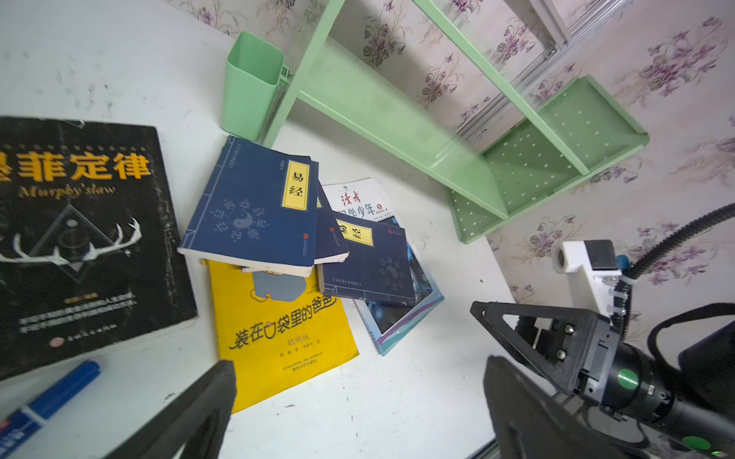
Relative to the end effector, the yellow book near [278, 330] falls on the left.
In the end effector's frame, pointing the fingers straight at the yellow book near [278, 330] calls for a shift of 3.5 in left and 5.2 in down.
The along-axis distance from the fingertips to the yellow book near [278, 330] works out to 5.7 in.
